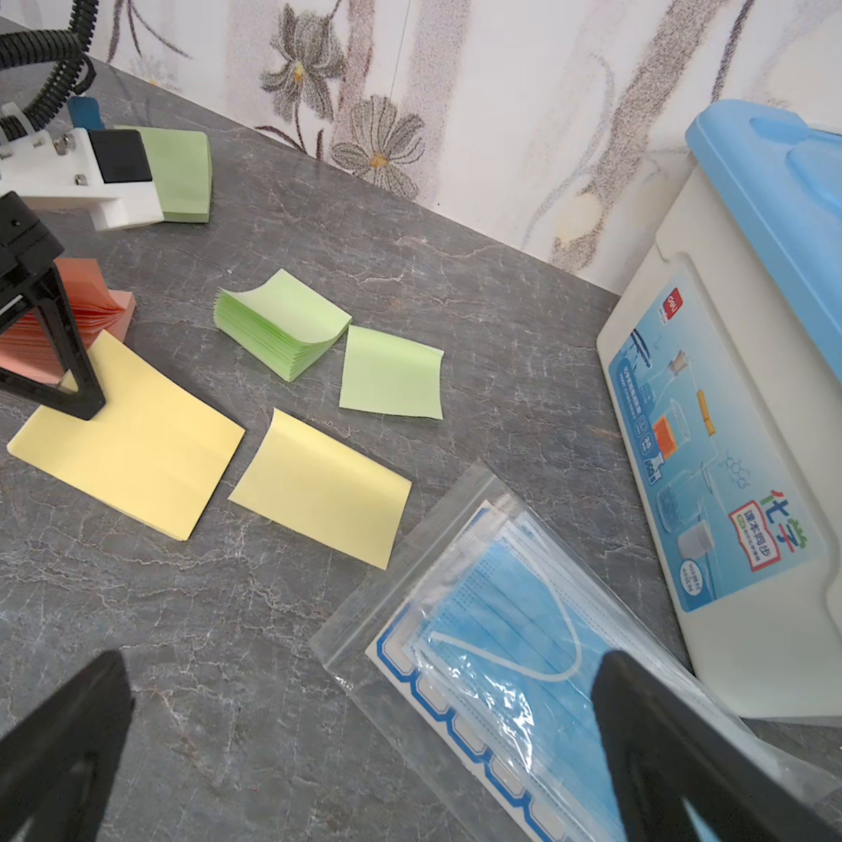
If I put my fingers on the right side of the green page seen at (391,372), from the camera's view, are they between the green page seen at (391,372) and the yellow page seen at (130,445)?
no
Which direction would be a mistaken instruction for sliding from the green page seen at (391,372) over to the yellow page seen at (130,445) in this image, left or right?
right
